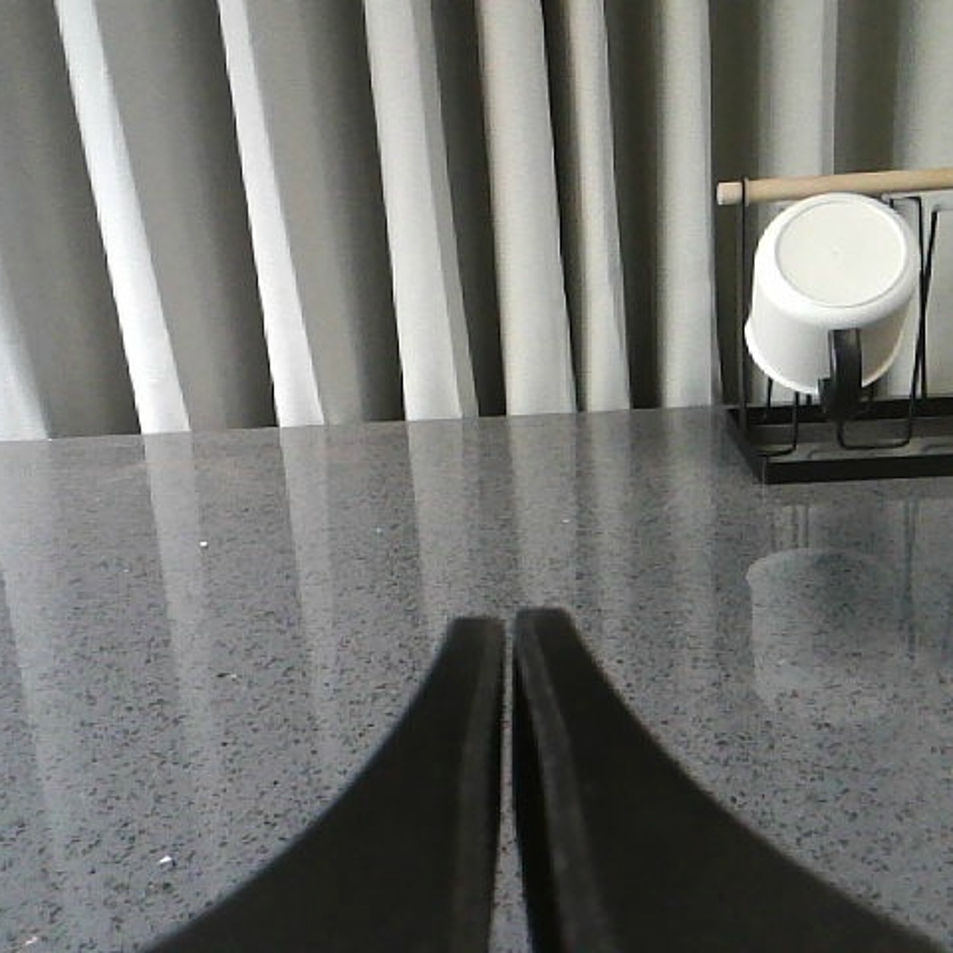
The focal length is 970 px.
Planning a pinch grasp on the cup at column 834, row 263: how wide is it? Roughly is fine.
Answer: 8 cm
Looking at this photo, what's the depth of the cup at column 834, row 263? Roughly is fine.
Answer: 54 cm
